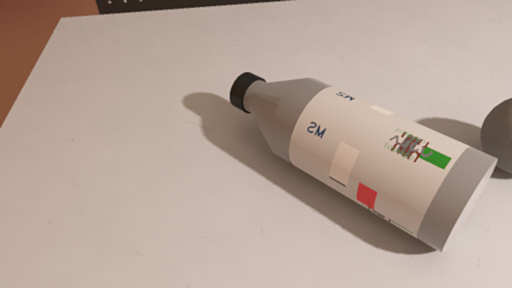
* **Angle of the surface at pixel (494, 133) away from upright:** 14°
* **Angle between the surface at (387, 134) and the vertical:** 74°
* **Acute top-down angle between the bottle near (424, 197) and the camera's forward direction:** 46°
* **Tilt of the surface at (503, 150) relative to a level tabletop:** 88°
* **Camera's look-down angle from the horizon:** 42°
